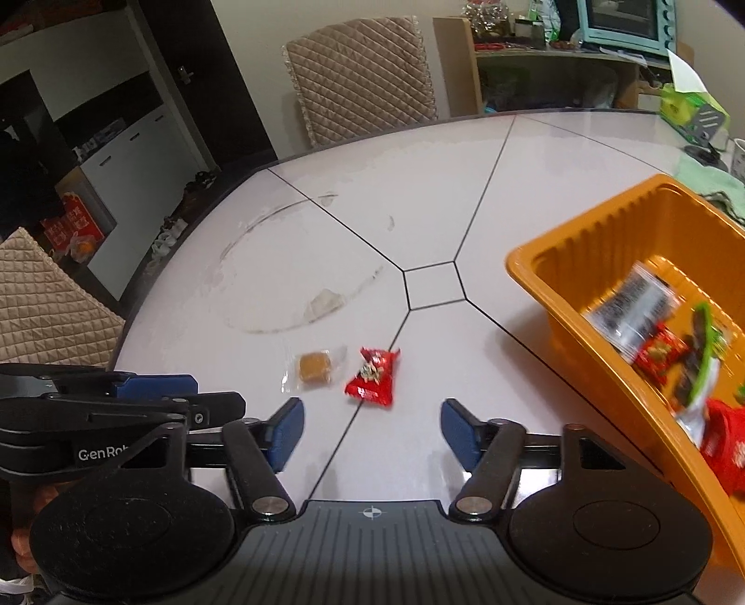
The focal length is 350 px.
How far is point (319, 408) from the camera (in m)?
0.235
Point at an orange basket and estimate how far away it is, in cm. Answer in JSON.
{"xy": [658, 223], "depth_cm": 21.7}
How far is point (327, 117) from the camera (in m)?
0.990
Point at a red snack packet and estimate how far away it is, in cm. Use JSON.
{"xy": [373, 381], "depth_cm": 22.0}
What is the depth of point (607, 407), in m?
0.175
